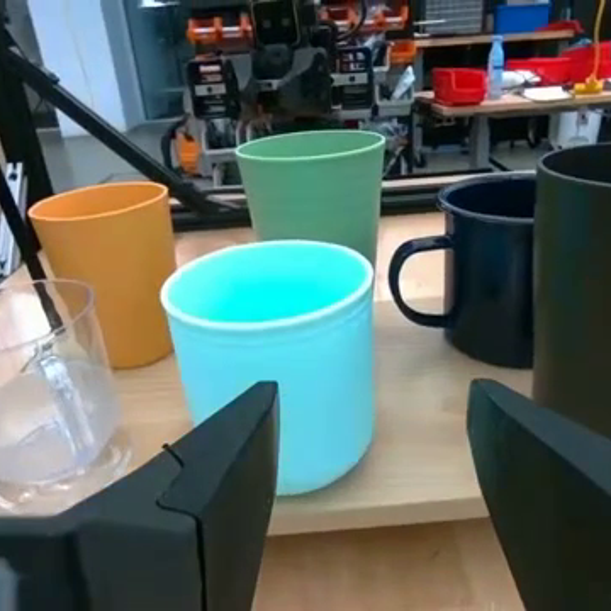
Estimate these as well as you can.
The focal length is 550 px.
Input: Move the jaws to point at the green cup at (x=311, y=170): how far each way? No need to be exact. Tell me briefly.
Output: You'd go 15 millimeters to the left and 23 millimeters up.
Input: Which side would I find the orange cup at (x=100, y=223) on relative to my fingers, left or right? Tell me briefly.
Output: Left, that's it.
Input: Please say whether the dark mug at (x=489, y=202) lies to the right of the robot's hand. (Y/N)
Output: Y
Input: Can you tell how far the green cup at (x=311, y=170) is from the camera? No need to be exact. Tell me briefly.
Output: 278 millimeters or so.
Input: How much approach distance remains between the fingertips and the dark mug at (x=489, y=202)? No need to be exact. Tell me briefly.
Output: I'd say 259 millimeters.
